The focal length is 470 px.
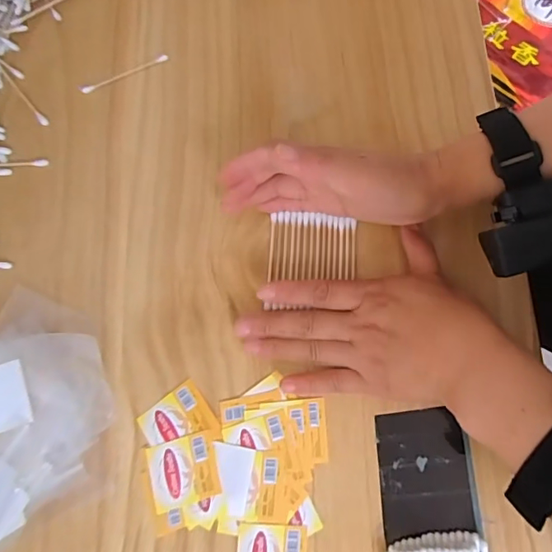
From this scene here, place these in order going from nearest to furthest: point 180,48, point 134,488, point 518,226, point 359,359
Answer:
point 518,226 < point 359,359 < point 134,488 < point 180,48

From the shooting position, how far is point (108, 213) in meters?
0.37

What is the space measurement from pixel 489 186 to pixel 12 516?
346 mm

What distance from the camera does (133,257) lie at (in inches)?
14.33

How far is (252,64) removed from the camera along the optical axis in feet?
1.22

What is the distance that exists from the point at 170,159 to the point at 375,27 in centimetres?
19.9

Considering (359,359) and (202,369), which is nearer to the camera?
(359,359)

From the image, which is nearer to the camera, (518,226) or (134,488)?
(518,226)

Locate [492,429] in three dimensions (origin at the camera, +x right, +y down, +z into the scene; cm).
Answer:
(11.2, 7.8, 24.5)

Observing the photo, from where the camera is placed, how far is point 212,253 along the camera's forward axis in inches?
14.04

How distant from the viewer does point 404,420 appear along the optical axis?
12.76 inches

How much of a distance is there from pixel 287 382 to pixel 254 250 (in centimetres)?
9.5

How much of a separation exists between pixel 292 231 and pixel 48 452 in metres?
0.20

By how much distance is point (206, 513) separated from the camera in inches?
13.19

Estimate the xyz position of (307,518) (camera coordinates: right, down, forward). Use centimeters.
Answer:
(2.3, 15.1, 32.7)

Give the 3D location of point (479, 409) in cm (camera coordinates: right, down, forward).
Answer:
(10.7, 6.9, 24.9)

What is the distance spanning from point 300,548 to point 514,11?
1.03 m

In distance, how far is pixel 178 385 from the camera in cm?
34.9

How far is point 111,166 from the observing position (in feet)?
1.23

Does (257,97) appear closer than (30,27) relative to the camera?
Yes

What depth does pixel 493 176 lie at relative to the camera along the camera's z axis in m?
0.26

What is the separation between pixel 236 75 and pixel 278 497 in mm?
306

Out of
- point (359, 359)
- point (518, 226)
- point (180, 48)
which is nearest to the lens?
point (518, 226)
